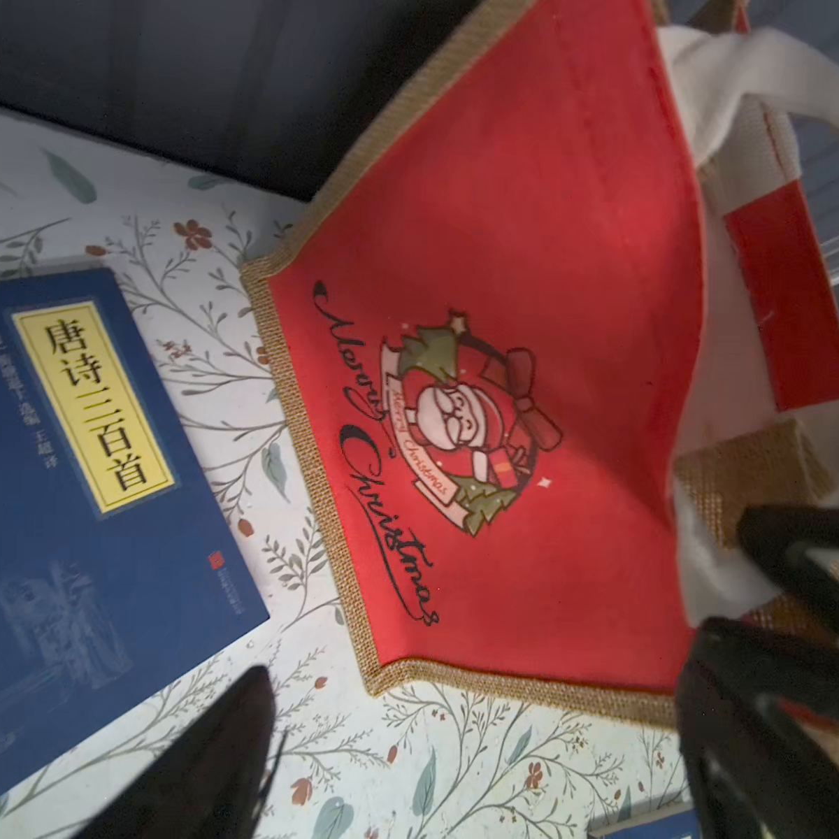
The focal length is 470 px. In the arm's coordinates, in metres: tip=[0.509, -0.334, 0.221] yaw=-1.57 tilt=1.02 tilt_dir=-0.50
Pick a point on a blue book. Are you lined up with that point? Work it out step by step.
Blue book: at (26, 578)
Going straight down, the gripper lands at: (239, 645)
Gap right in the picture: about -0.085 m
Gap up in the picture: about 0.025 m
Picture right, in the arm's axes = (cos(yaw), sin(yaw)) = (cos(-1.57), sin(-1.57)) = (0.001, -1.000)
Picture up, in the arm's axes = (-sin(yaw), cos(yaw)) = (1.000, 0.001)
Move = gap right * picture right + gap up * picture up = -0.085 * (0.001, -1.000) + 0.025 * (1.000, 0.001) = (0.025, 0.085) m
Goal = tip + move = (0.509, -0.334) + (0.025, 0.085) = (0.534, -0.249) m
Distance to move = sqrt(0.025^2 + 0.085^2) = 0.089 m
Lined up (within 0.02 m)? 0.089 >= 0.02, so no
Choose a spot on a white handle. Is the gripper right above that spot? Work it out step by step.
White handle: at (721, 68)
Going straight down, the gripper lands at: (239, 645)
Gap right in the picture: about 0.037 m
Gap up in the picture: about 0.137 m
Picture right, in the arm's axes = (cos(yaw), sin(yaw)) = (cos(-1.57), sin(-1.57)) = (0.001, -1.000)
Picture up, in the arm's axes = (-sin(yaw), cos(yaw)) = (1.000, 0.001)
Move = gap right * picture right + gap up * picture up = 0.037 * (0.001, -1.000) + 0.137 * (1.000, 0.001) = (0.137, -0.037) m
Goal = tip + move = (0.509, -0.334) + (0.137, -0.037) = (0.646, -0.371) m
Distance to move = sqrt(0.137^2 + (-0.037)^2) = 0.142 m
Lined up (within 0.02 m)? 0.142 >= 0.02, so no
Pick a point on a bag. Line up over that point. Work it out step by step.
Bag: at (506, 287)
Going straight down, the gripper lands at: (239, 645)
Gap right in the picture: about 0.031 m
Gap up in the picture: about 0.115 m
Picture right, in the arm's axes = (cos(yaw), sin(yaw)) = (cos(-1.57), sin(-1.57)) = (0.001, -1.000)
Picture up, in the arm's axes = (-sin(yaw), cos(yaw)) = (1.000, 0.001)
Move = gap right * picture right + gap up * picture up = 0.031 * (0.001, -1.000) + 0.115 * (1.000, 0.001) = (0.115, -0.031) m
Goal = tip + move = (0.509, -0.334) + (0.115, -0.031) = (0.624, -0.365) m
Distance to move = sqrt(0.115^2 + (-0.031)^2) = 0.119 m
Lined up before moving (within 0.02 m)? 0.119 >= 0.02, so no
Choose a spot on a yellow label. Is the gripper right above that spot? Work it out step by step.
Yellow label: at (63, 333)
Going straight down, the gripper lands at: (239, 645)
Gap right in the picture: about -0.098 m
Gap up in the picture: about 0.126 m
Picture right, in the arm's axes = (cos(yaw), sin(yaw)) = (cos(-1.57), sin(-1.57)) = (0.001, -1.000)
Picture up, in the arm's axes = (-sin(yaw), cos(yaw)) = (1.000, 0.001)
Move = gap right * picture right + gap up * picture up = -0.098 * (0.001, -1.000) + 0.126 * (1.000, 0.001) = (0.126, 0.098) m
Goal = tip + move = (0.509, -0.334) + (0.126, 0.098) = (0.635, -0.236) m
Distance to move = sqrt(0.126^2 + 0.098^2) = 0.160 m
Lined up (within 0.02 m)? 0.160 >= 0.02, so no
